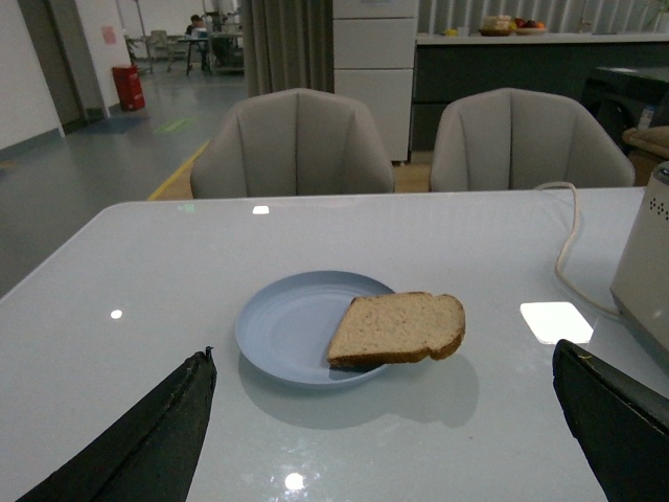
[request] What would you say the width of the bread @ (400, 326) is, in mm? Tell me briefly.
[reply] The true width of the bread @ (400, 326) is 135 millimetres.
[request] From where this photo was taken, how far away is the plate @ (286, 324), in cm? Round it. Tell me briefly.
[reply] From the viewpoint of this photo, the plate @ (286, 324) is 50 centimetres away.
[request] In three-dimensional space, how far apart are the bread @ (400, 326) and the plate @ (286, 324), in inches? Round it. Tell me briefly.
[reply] distance from the bread @ (400, 326) to the plate @ (286, 324) is roughly 6 inches
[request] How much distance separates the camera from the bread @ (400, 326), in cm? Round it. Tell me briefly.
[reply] The z-distance from the camera to the bread @ (400, 326) is 43 centimetres.
